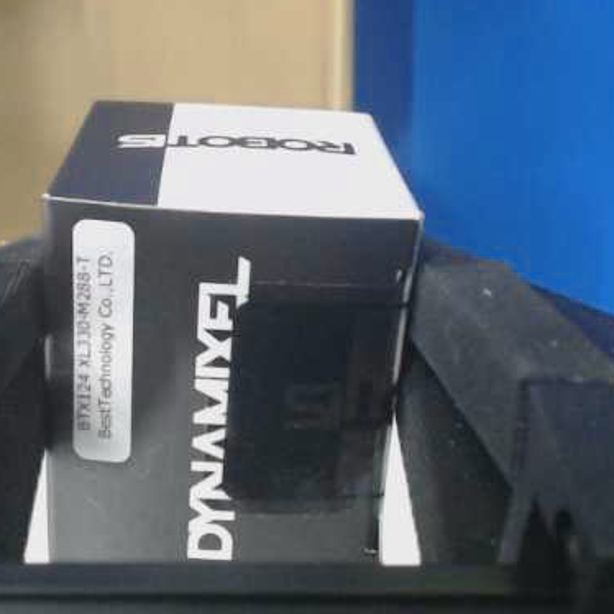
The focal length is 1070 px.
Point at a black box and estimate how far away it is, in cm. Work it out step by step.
Position in the image: (230, 245)
Edges: (51, 332), (403, 332)
Apparent size = 403 - 51 = 352 px
Real size: about 4.5 cm
Depth = focal length * real size / apparent size = 1070 * 4.5 / 352 = 13.7 cm
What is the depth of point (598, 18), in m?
0.393
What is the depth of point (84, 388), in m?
0.144
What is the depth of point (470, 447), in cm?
12.2
